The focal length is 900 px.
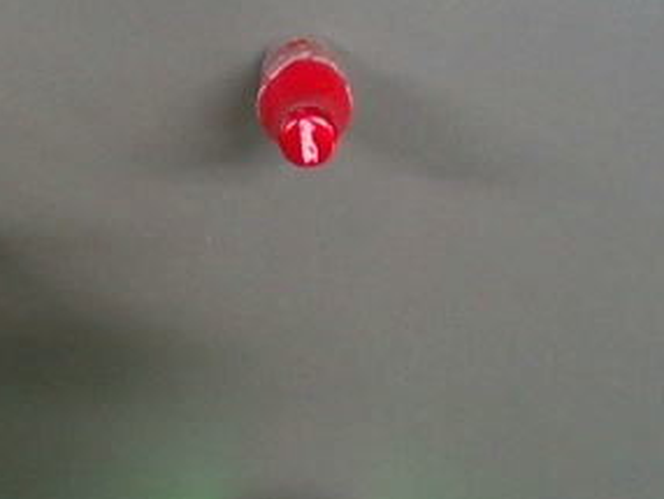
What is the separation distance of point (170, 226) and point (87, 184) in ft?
0.212

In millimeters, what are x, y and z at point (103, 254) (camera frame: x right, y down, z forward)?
(-164, 3, 627)

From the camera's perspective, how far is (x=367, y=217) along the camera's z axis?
62.9 centimetres

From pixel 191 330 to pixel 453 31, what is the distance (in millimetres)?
279

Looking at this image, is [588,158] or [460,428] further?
[460,428]

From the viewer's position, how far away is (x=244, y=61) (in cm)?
58.6

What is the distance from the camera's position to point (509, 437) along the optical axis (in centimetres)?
70.0

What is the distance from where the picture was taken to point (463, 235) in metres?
0.639

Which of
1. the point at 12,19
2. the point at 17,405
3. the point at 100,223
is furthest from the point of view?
the point at 17,405

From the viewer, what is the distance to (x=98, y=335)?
65.0 cm

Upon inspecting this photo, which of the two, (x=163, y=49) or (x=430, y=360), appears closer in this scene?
(x=163, y=49)

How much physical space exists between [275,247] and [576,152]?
216mm

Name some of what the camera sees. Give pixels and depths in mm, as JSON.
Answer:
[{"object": "bottle", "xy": [307, 112], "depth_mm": 417}]

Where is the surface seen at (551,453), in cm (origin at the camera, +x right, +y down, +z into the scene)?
(16.7, 15.7, 70.8)

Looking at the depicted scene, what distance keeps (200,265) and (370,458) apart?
0.670 feet

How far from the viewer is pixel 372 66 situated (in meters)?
0.592

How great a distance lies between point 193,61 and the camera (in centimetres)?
58.3

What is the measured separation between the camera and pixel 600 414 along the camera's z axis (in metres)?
0.697
